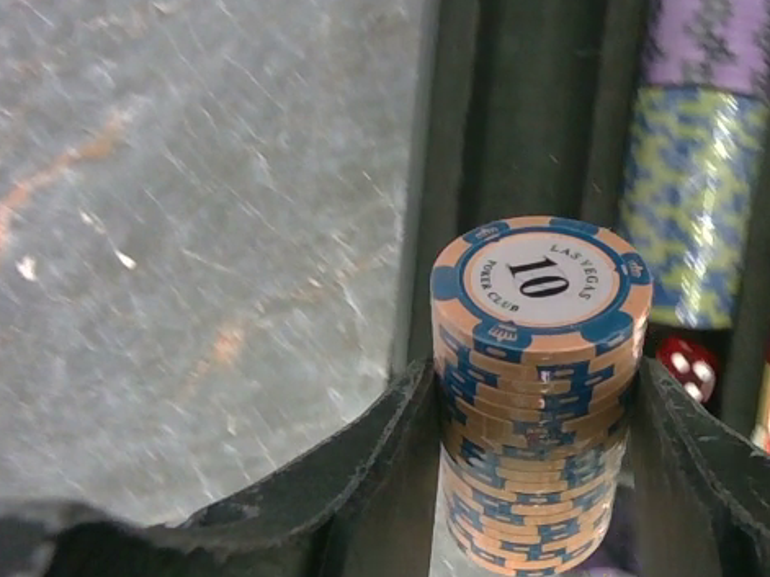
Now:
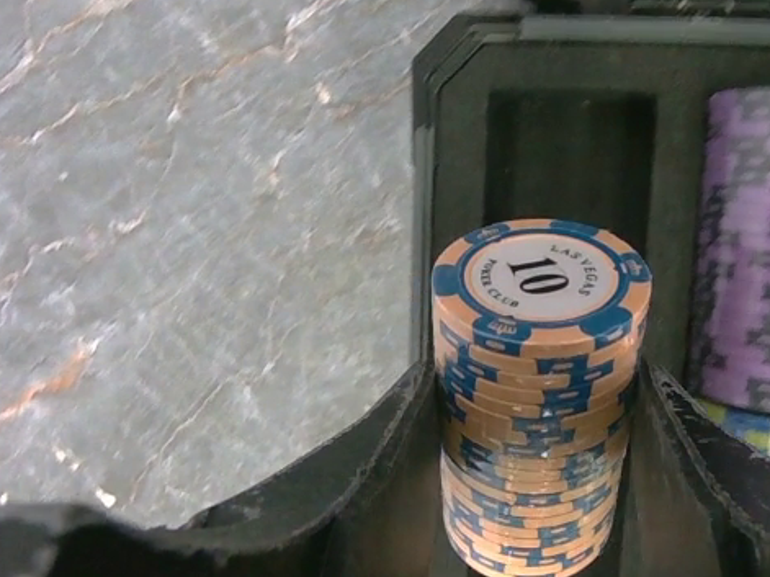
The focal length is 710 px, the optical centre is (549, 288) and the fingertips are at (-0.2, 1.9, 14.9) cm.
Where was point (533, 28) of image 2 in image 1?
out of view
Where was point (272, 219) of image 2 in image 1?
[297, 4]
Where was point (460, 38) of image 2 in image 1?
out of view
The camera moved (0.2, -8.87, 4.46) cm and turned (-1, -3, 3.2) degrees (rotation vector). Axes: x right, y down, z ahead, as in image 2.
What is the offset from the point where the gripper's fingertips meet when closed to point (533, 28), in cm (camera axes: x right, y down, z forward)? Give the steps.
In image 1: out of view, so can't triangulate
Estimated depth ≈ 16.3 cm
Right of the camera = (x - centre x) · depth / focal length = (533 - 549) · 16.3 / 710 = -0.4 cm
Down from the camera = (y - centre y) · depth / focal length = (28 - 288) · 16.3 / 710 = -6.0 cm
Offset = (right, down, depth) - fingertips = (-0.4, -6.0, 16.3) - (-0.2, 1.9, 14.9) = (-0.2, -7.9, 1.4) cm
Between the fingers? no
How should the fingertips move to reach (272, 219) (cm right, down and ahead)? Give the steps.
In image 1: (297, 4)
Lens distortion: small
With the camera's turn undone = (297, 4) rotated by (1, 3, -3.2) degrees = (321, 8)
Shift in y = 8 - 219 = -211 px
Pixels from centre = 8 - 288 = -280 px
Depth = (focal length · move down - pixels from centre · move ahead) / shift = (710 · (-8.87) - (-280) · 4.46) / (-211) = (-6297.7 - (-1248.8)) / (-211) = -5048.9 / (-211) = 23.9 cm
Right of the camera = (x - centre x) · depth / focal length = (272 - 549) · 23.9 / 710 = -9.3 cm
Down from the camera = (y - centre y) · depth / focal length = (219 - 288) · 23.9 / 710 = -2.3 cm
Offset = (right, down, depth) - fingertips = (-9.3, -2.3, 23.9) - (-0.2, 1.9, 14.9) = (-9.1, -4.2, 9.0) cm
Between the fingers? no
